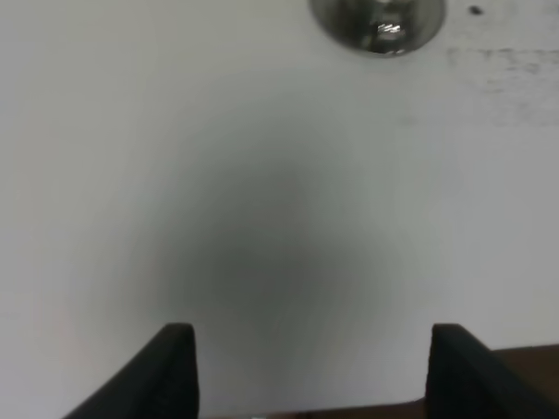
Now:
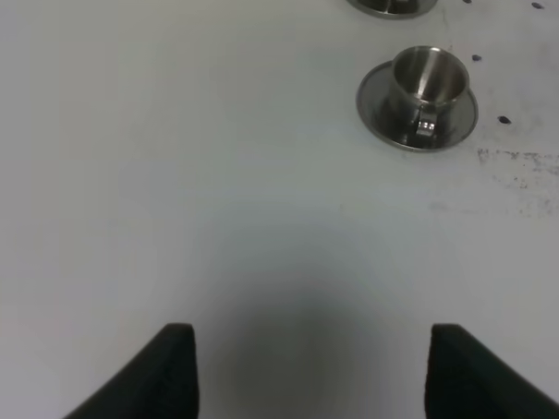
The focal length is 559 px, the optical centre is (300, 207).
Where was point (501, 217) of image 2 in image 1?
[474, 128]
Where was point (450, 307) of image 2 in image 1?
[422, 236]
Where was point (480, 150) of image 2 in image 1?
[450, 50]
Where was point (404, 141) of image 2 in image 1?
[366, 45]
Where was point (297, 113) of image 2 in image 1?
[240, 18]
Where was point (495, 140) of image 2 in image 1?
[467, 36]
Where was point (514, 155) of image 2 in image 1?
[487, 53]
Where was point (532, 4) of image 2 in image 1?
out of view
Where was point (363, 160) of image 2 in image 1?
[320, 71]
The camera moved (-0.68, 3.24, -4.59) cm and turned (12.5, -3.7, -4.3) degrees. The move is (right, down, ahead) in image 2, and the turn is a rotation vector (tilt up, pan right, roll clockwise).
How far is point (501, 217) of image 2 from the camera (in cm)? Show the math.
Match in image 1: (474, 128)
Lens distortion: small
Corrected for the turn = (474, 128) rotated by (-12.5, 3.7, 4.3) degrees = (515, 265)
Parallax in y = 265 - 217 = 48 px
Pixels from centre = 265 - 207 = 58 px
Depth = (focal length * move down - pixels from centre * move ahead) / parallax = (559 * 3.24 - 58 * (-4.59)) / 48 = (1811.16 - (-266.22)) / 48 = 2077.38 / 48 = 43.3 cm
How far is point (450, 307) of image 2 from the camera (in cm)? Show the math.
Match in image 1: (422, 236)
Lens distortion: small
Corrected for the turn = (422, 236) rotated by (-12.5, 3.7, 4.3) degrees = (459, 374)
Parallax in y = 374 - 307 = 67 px
Pixels from centre = 374 - 207 = 167 px
Depth = (focal length * move down - pixels from centre * move ahead) / parallax = (559 * 3.24 - 167 * (-4.59)) / 67 = (1811.16 - (-766.53)) / 67 = 2577.69 / 67 = 38.5 cm
